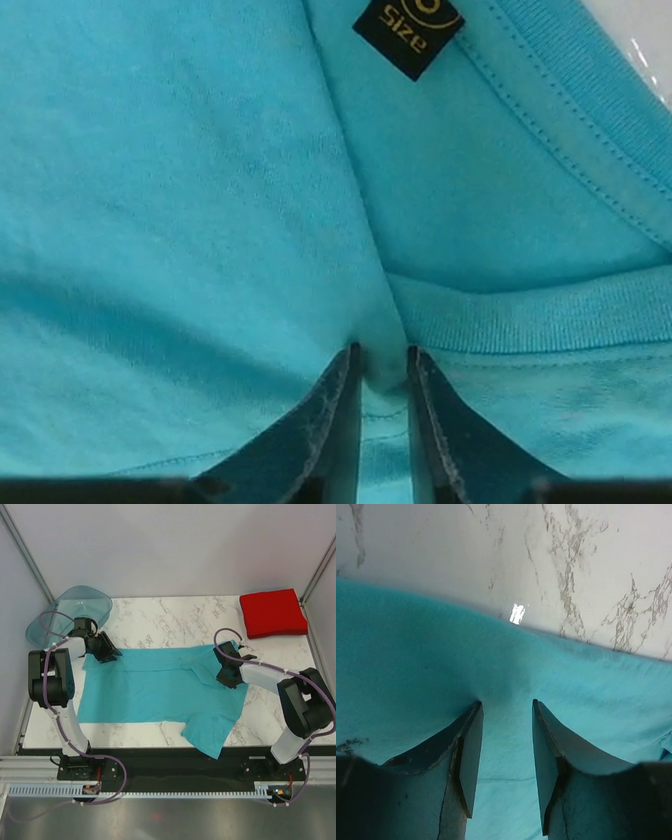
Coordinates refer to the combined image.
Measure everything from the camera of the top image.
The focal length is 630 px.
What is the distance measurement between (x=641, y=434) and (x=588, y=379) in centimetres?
2.1

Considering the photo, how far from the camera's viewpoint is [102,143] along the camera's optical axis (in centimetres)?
14.2

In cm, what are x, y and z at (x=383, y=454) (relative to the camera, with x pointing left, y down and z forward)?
(-1.2, 5.2, 15.7)

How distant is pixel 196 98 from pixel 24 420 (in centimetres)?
9.7

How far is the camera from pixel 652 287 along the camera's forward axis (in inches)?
5.03

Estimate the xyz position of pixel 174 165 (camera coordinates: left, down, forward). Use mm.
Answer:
(35, -19, 141)

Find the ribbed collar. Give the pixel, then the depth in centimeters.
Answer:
[633,309], 12.9 centimeters

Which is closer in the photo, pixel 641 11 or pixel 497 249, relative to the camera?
pixel 641 11

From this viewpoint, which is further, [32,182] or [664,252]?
[32,182]

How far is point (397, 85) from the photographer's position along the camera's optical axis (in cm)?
12.6

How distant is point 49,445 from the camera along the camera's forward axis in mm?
169

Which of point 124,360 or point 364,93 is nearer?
point 364,93

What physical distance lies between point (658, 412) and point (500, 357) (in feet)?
0.125

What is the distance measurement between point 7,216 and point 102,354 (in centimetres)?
3.9

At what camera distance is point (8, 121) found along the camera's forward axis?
0.144m

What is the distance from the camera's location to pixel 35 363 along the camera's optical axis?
162 mm

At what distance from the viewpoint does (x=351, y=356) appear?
13.9 centimetres

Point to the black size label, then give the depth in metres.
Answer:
(409,18), 0.118 metres

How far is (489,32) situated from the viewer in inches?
4.62
